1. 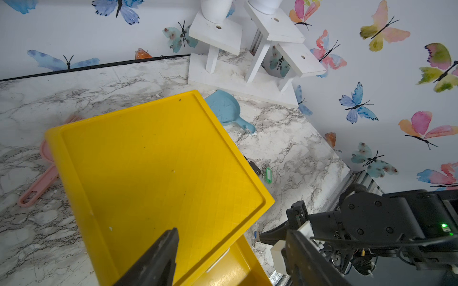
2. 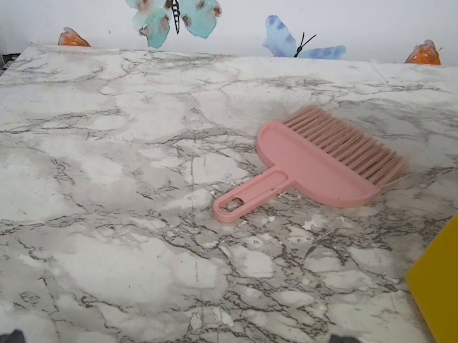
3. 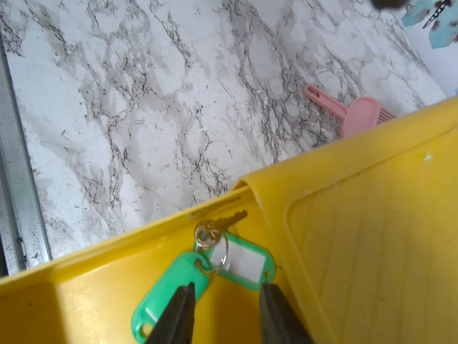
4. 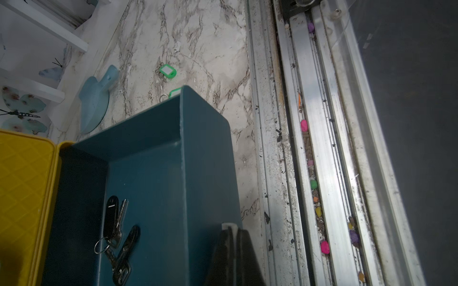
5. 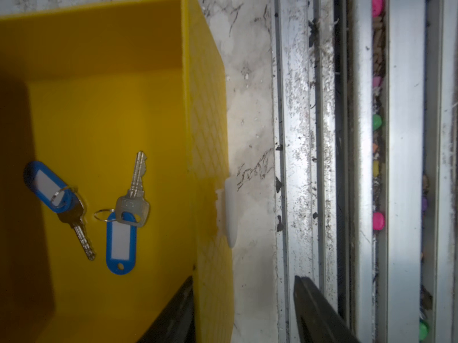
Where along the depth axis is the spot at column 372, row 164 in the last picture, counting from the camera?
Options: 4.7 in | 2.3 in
4.7 in
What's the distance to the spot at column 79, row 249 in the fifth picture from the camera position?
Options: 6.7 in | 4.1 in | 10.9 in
6.7 in
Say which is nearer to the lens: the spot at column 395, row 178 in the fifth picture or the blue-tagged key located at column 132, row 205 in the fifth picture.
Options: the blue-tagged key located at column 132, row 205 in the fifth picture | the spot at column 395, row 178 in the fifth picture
the spot at column 395, row 178 in the fifth picture
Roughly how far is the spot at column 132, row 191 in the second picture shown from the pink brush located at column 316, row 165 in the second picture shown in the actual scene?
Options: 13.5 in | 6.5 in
6.5 in
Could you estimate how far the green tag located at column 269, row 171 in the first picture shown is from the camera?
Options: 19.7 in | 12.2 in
19.7 in
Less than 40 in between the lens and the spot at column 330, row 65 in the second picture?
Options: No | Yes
Yes
